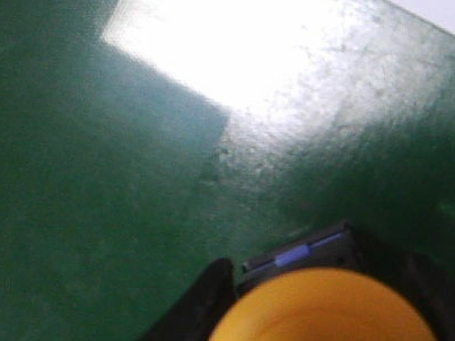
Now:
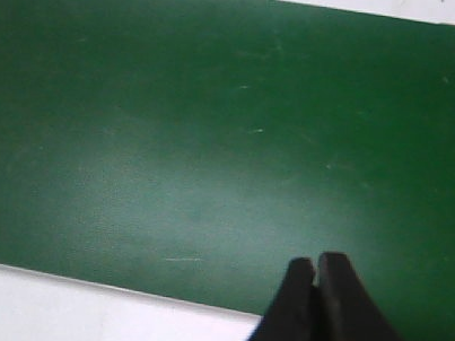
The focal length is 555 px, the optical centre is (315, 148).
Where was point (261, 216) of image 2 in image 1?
out of view
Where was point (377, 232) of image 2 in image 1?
out of view
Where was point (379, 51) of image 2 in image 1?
out of view
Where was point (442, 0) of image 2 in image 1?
out of view
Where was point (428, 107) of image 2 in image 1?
out of view
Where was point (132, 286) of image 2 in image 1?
out of view
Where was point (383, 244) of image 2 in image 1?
out of view
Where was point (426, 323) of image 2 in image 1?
out of view
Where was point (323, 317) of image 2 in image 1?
on the gripper
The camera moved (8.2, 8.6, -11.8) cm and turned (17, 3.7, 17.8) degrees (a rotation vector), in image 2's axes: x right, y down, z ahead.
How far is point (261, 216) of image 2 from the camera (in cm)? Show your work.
In image 1: out of view, so can't triangulate
Estimated depth: about 24.4 cm
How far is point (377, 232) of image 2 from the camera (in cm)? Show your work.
In image 1: out of view, so can't triangulate
Estimated depth: about 24.0 cm
